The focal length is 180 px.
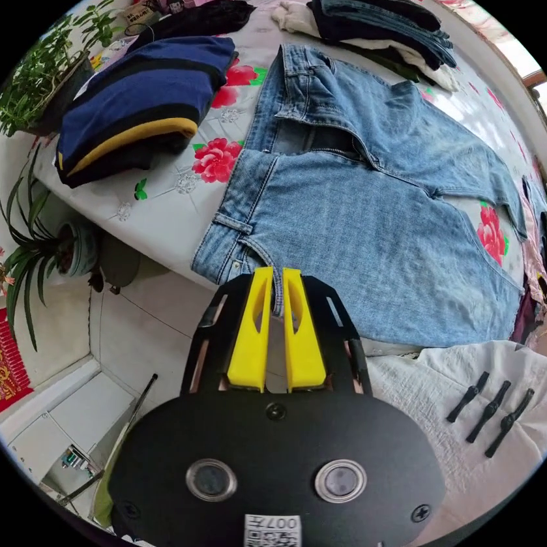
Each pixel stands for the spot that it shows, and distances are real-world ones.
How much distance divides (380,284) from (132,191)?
46.6 cm

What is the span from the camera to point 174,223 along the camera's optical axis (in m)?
0.27

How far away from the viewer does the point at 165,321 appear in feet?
4.10

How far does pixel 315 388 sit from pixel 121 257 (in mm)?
1075

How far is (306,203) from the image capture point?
0.24m

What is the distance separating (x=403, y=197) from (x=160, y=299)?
1.50 metres

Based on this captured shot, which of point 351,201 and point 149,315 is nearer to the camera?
point 351,201

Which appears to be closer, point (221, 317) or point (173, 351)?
point (221, 317)

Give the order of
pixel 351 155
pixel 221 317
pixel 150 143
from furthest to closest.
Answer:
pixel 351 155 > pixel 150 143 > pixel 221 317

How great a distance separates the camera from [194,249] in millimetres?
278

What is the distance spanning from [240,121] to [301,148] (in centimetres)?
12.9

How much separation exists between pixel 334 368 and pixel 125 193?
41.4cm

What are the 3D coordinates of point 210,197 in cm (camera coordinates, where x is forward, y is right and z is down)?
(27.1, -10.3, -12.1)

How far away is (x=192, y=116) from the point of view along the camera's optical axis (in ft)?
0.62

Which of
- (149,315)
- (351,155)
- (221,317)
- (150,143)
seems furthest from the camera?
(149,315)

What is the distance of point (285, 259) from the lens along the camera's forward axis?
0.23 m

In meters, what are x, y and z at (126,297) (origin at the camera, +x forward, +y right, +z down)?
(1.225, -1.217, 0.204)

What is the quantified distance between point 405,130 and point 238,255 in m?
0.43

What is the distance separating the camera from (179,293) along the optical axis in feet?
4.07

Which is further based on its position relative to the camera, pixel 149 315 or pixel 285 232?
pixel 149 315

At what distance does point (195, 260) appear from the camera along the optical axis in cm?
23.0

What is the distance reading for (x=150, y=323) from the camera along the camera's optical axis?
1.25m

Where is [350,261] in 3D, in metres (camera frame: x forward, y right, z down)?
(0.248, 0.110, -0.018)
